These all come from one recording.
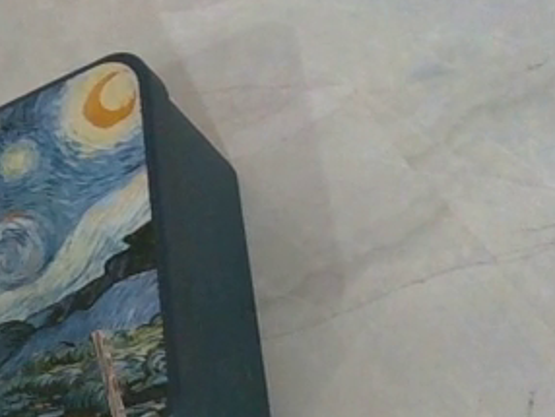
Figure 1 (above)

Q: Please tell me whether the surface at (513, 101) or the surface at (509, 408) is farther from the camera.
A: The surface at (513, 101).
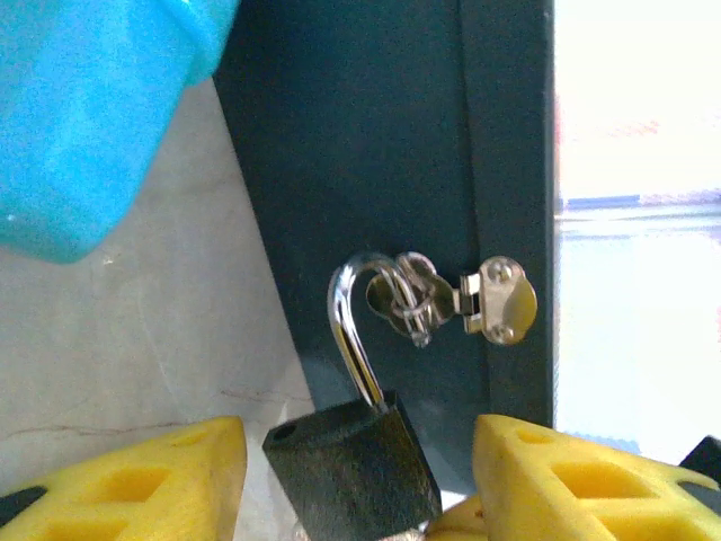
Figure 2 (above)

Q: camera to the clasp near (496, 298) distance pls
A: 10.1cm.
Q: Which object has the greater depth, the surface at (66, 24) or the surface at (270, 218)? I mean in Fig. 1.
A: The surface at (66, 24).
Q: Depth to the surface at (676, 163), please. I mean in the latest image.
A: 51.9cm.
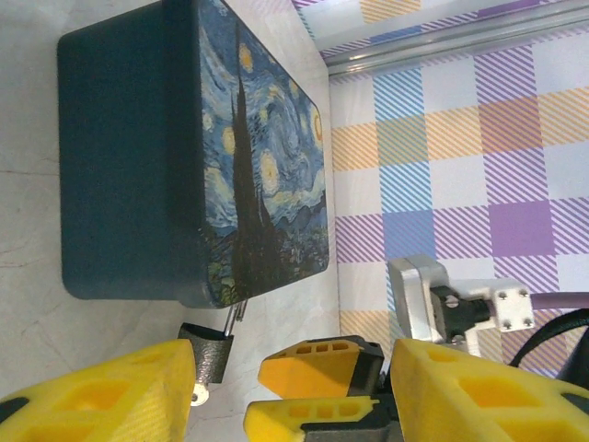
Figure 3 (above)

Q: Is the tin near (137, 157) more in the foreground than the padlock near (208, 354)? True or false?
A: True.
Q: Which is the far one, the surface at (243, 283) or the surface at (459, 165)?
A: The surface at (459, 165).
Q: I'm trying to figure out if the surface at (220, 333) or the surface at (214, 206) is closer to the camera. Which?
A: The surface at (214, 206).
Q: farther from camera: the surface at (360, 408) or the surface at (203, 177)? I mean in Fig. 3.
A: The surface at (360, 408).
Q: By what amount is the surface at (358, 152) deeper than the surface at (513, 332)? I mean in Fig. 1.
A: 4.5cm.
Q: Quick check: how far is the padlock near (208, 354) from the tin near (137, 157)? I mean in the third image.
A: 11.9cm.
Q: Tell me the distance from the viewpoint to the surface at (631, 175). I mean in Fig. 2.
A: 55.3cm.
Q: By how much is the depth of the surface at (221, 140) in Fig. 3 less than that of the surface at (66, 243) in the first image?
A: 8.0cm.
